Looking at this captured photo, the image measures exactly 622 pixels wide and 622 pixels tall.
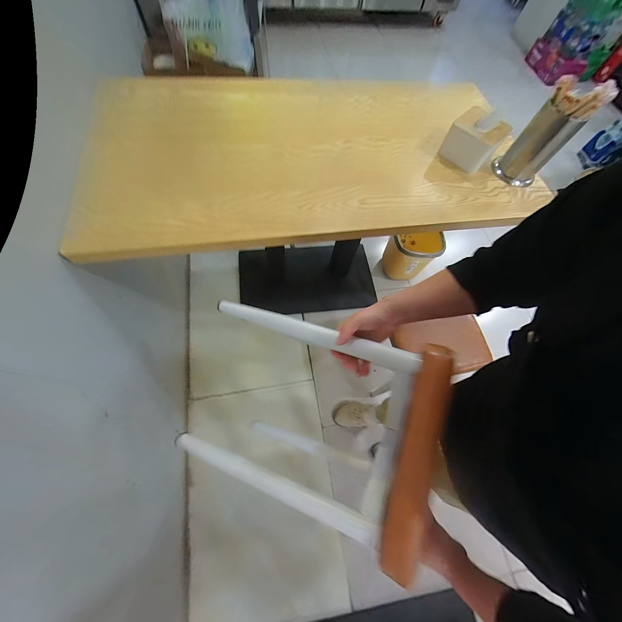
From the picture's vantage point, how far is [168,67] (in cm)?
111.2

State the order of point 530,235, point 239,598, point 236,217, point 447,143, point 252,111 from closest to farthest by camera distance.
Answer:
point 530,235 → point 236,217 → point 447,143 → point 252,111 → point 239,598

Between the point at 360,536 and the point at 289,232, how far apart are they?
546 mm

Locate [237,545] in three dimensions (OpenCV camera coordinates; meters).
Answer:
(-0.269, 0.856, 0.955)

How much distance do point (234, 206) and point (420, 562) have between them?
69.4 cm

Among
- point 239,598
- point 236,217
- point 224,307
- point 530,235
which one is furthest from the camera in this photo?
point 239,598

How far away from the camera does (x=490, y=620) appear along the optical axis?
33.2cm

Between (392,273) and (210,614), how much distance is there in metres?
1.59

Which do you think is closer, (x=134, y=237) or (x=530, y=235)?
(x=530, y=235)

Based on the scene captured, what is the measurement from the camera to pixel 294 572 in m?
0.94

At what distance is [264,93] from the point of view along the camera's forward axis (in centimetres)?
76.6

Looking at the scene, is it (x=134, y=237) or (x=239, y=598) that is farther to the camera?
(x=239, y=598)

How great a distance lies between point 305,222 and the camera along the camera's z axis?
601 millimetres

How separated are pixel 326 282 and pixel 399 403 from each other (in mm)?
934

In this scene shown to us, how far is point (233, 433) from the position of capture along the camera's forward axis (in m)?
1.06

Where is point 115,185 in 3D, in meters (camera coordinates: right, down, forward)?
(-0.469, -0.301, 0.630)

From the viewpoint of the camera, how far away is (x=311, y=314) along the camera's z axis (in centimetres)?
131.5

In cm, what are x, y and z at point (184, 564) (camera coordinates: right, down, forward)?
(-42.2, 84.5, 87.6)

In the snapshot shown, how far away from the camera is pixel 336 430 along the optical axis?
1087 mm

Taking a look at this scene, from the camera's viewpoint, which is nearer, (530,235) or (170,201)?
(530,235)

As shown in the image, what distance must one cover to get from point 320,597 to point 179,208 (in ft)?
4.28

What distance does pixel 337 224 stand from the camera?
0.60 m

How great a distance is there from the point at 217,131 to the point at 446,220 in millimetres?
635
